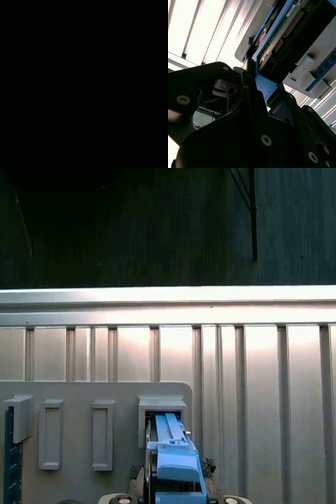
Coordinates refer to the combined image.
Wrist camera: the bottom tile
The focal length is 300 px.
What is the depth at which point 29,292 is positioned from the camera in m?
0.270

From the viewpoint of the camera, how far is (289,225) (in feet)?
3.728

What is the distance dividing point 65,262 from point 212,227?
0.555 m

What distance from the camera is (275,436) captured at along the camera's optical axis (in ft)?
0.930

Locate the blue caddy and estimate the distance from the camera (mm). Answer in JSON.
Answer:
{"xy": [173, 462], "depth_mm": 123}

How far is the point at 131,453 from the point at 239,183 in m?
1.096

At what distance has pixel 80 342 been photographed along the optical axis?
0.272 metres

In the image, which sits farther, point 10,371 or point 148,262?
point 148,262

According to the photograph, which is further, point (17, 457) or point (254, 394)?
point (254, 394)

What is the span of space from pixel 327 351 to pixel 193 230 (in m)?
0.912

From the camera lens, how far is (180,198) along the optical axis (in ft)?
3.658

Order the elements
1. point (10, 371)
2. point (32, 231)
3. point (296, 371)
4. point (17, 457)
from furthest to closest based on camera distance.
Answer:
point (32, 231) > point (296, 371) > point (10, 371) > point (17, 457)

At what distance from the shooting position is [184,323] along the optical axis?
28.3 cm

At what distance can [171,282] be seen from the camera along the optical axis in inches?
42.97

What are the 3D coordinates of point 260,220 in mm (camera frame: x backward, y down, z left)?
(-1130, -426, -338)

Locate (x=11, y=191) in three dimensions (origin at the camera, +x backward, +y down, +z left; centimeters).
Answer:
(-108.0, -55.0, 59.7)

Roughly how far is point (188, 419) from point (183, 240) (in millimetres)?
936

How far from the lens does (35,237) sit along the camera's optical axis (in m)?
1.075
